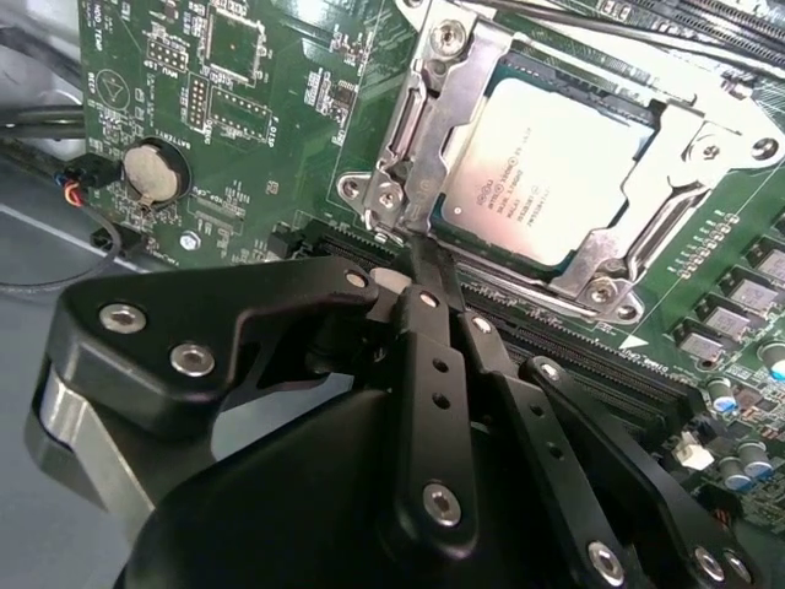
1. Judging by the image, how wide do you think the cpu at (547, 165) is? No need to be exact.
roughly 4 cm
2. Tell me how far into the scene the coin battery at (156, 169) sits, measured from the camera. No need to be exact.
I'd estimate 16 cm.
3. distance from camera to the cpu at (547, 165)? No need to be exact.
13 cm.
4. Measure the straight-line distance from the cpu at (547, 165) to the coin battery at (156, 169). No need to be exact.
About 13 cm apart.
